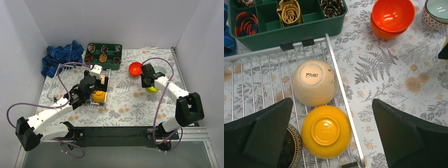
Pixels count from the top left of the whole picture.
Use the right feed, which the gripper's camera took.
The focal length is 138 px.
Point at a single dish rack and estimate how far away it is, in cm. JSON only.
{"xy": [336, 70], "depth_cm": 29.1}
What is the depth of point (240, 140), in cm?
6.9
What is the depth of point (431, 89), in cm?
38.1
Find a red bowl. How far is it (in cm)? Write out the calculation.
Pixel: (392, 14)
Opposite edges: (372, 16), (414, 16)
Size in the image = 414 − 372 = 42 px
True size ≈ 11.2 cm
Distance = focal length × true size / size in the image = 138 × 11.2 / 42 = 36.8 cm
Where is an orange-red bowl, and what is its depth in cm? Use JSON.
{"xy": [381, 32], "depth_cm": 37.5}
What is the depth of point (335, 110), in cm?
27.5
